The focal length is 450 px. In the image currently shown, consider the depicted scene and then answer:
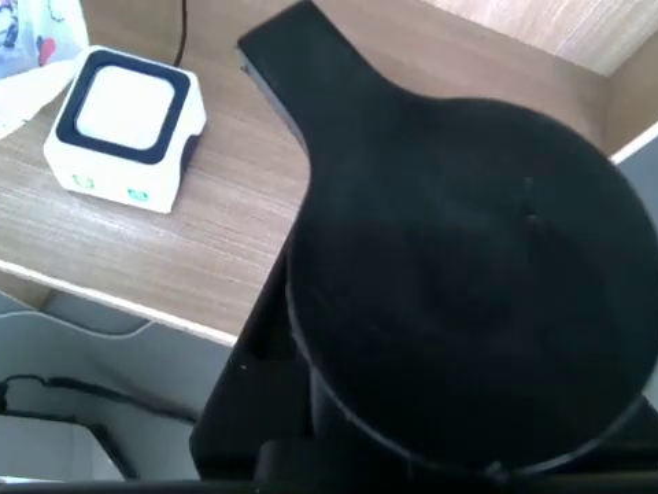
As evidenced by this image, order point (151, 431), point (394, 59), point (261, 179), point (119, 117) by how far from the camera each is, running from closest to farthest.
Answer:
1. point (119, 117)
2. point (261, 179)
3. point (394, 59)
4. point (151, 431)

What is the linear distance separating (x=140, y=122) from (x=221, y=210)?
10.2cm

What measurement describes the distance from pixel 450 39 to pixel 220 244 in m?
0.412

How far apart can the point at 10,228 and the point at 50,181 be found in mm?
52

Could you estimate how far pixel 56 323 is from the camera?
1.022m

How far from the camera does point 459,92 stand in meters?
0.546

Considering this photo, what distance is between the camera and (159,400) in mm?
994

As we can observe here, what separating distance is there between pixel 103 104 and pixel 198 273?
6.32 inches

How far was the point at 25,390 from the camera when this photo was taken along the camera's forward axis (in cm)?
96.3

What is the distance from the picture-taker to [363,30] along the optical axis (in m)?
0.542

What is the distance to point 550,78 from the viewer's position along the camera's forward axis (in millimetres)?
586

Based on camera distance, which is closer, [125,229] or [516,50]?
[125,229]

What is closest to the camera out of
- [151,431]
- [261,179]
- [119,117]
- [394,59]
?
[119,117]

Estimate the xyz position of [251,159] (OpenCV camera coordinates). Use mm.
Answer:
(-78, -89, 457)

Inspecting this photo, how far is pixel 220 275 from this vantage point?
1.332ft

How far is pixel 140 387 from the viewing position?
39.25 inches

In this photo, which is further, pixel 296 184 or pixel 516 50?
pixel 516 50

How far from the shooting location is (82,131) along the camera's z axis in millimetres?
367

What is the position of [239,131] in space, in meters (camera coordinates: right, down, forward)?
(-0.093, -0.120, 0.466)

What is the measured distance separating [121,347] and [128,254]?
0.720 metres

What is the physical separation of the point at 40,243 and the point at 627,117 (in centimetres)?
64.1

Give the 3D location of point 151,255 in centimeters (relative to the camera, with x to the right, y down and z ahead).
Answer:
(-15.7, 0.8, 40.1)
